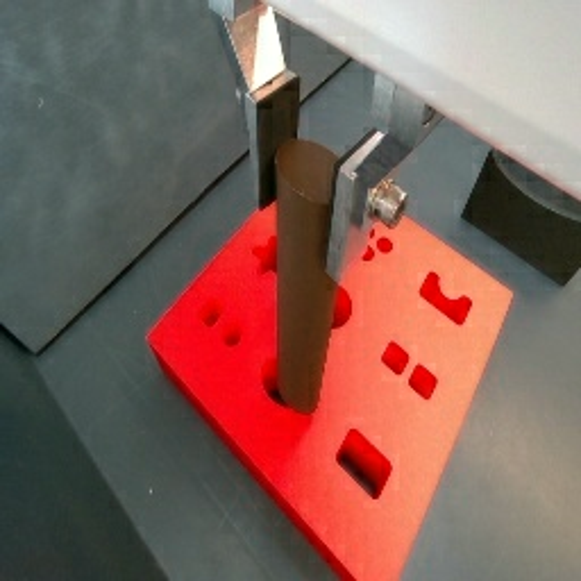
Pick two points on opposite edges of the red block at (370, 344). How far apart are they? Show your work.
Actual span ~ 23.3 cm
Edge pixels: (255, 474), (453, 252)
Span in pixels = sqrt((453 - 255)**2 + (474 - 252)**2) = 297 px
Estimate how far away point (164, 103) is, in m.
0.397
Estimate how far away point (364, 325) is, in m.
0.301
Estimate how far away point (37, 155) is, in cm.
33.1
